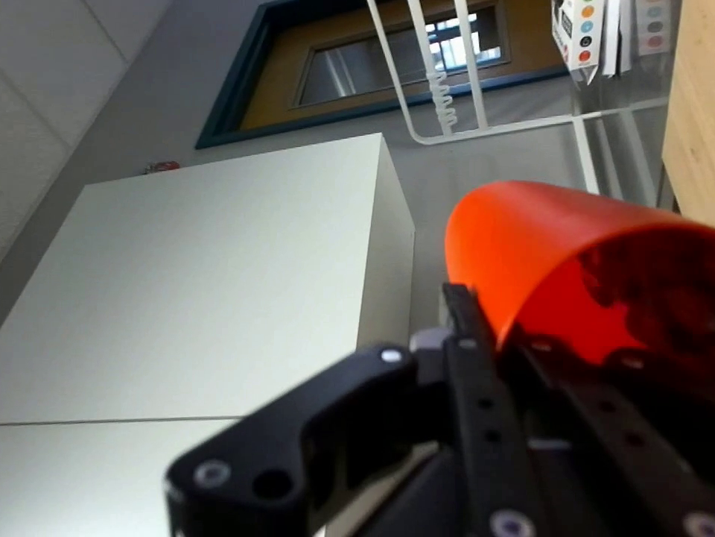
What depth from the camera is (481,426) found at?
91mm

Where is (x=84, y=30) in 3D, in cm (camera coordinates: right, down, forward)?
(-119.9, -104.4, 242.0)

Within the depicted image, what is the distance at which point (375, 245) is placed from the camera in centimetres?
106.1

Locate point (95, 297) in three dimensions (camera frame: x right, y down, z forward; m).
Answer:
(-0.560, 0.062, 1.177)

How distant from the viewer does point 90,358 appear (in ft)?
3.498

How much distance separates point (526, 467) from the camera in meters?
0.079

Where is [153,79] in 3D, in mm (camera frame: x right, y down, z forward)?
(-991, -917, 2666)

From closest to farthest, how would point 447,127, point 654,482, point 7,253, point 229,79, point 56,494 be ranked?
1. point 654,482
2. point 56,494
3. point 447,127
4. point 7,253
5. point 229,79

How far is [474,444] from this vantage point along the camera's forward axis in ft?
0.281

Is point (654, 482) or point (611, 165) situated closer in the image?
point (654, 482)

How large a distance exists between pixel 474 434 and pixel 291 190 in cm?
113.2

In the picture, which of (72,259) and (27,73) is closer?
(72,259)

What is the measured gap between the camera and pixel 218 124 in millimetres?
2274

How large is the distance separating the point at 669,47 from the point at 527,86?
1248 mm

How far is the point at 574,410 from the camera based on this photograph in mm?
96

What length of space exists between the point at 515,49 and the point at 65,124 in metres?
1.832

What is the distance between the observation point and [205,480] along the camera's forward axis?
8.4cm

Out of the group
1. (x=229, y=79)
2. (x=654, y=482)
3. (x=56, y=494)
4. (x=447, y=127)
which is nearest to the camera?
(x=654, y=482)

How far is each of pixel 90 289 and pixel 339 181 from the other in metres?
0.590

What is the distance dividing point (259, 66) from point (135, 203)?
4.930 ft

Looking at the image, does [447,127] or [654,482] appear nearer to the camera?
[654,482]

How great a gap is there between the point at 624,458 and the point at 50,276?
1.412 meters

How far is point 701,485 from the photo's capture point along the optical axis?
0.246ft
